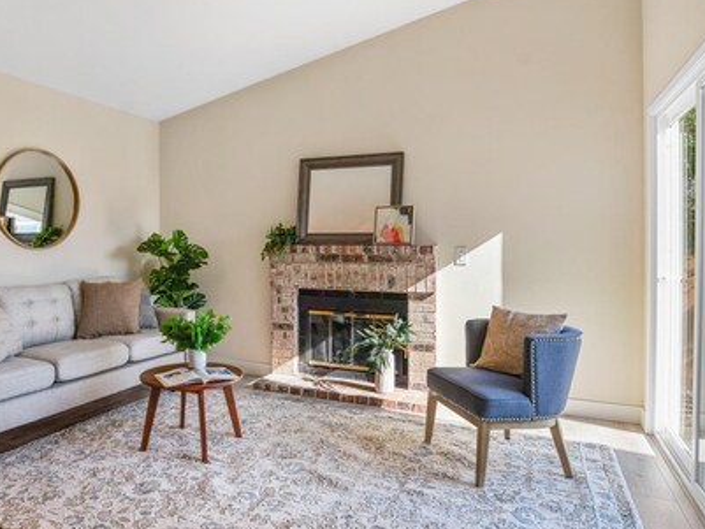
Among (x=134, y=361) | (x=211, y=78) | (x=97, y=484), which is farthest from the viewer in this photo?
(x=211, y=78)

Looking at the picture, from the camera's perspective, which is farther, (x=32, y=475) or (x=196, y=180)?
(x=196, y=180)

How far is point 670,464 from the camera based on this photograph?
331 cm

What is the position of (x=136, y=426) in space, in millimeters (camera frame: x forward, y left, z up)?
(3442, 1445, -1080)

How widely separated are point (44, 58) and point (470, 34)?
3.21 meters

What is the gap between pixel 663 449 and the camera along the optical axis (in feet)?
11.5

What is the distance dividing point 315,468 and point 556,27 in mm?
3479

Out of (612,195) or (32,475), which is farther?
(612,195)

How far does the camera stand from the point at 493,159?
433cm

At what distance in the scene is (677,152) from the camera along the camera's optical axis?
3.52 metres

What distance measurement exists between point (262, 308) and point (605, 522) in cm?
317

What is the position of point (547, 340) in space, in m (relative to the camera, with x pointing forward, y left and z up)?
(2.95, -0.98, -0.39)

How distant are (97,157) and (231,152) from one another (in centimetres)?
123

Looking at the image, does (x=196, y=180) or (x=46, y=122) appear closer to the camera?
(x=46, y=122)

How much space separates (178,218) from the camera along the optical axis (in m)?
5.33

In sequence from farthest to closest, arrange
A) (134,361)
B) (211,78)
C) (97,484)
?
(211,78) > (134,361) > (97,484)

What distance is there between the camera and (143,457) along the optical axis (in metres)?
2.96

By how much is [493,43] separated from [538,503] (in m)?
3.24

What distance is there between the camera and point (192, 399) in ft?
13.5

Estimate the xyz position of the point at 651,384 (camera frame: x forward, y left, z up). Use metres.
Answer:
(3.81, -1.89, -0.77)

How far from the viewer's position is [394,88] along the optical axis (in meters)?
4.58

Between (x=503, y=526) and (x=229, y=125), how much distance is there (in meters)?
4.06

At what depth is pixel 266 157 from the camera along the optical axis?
4.98 m
